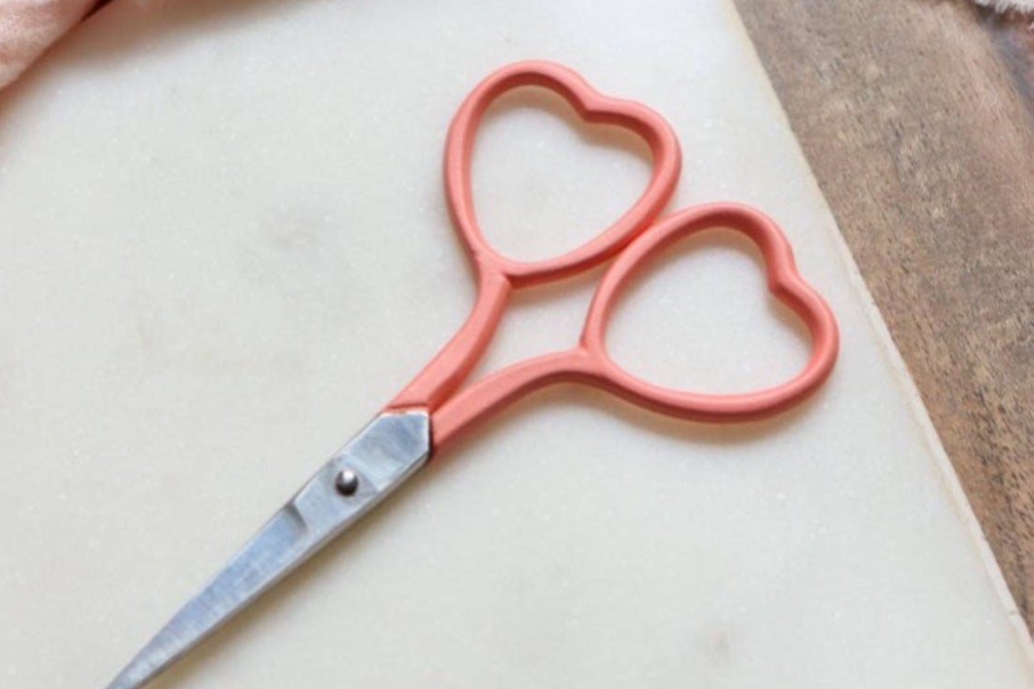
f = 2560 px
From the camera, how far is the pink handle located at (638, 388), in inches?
Around 11.1in.
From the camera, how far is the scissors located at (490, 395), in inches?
Around 11.0in.
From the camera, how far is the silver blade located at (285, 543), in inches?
Around 10.8in.
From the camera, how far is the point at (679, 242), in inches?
Around 11.5in.
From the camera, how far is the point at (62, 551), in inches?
Around 11.0in.
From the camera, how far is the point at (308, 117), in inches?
Around 11.8in.
